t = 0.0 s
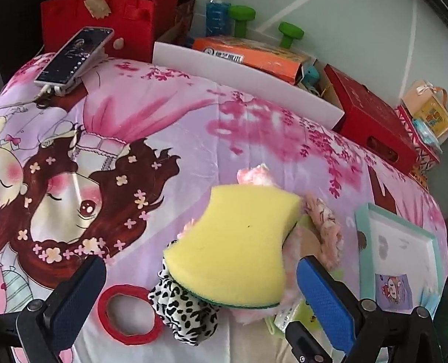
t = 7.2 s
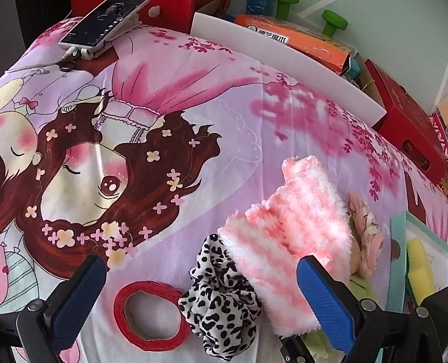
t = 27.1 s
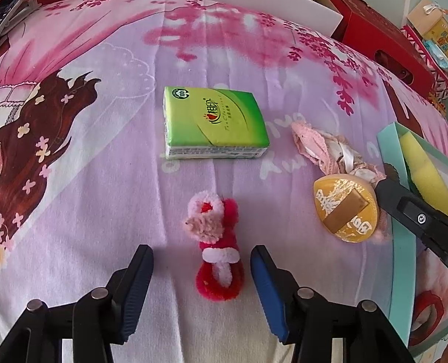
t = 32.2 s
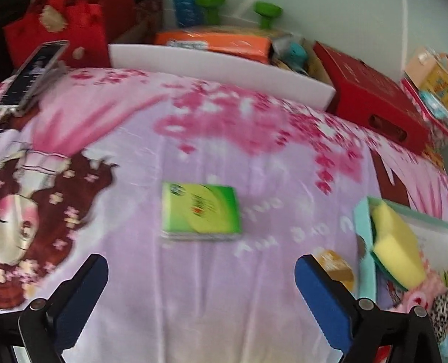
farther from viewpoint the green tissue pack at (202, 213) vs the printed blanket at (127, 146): the printed blanket
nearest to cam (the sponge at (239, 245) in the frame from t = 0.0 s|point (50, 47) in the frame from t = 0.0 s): the sponge at (239, 245) in the frame from t = 0.0 s
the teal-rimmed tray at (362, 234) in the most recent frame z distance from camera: 21.5 cm
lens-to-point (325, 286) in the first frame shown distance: 8.2 cm
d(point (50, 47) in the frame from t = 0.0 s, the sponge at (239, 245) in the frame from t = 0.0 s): 58.0 cm
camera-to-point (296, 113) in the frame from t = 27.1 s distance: 18.6 cm
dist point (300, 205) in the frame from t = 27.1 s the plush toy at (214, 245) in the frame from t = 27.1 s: 7.5 cm
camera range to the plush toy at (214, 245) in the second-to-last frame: 10.7 cm
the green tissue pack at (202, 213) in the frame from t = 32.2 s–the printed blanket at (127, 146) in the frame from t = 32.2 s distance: 12.2 cm
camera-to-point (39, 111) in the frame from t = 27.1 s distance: 13.0 cm
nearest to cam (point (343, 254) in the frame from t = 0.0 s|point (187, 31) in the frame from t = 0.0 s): point (343, 254) in the frame from t = 0.0 s
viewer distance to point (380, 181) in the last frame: 29.3 cm
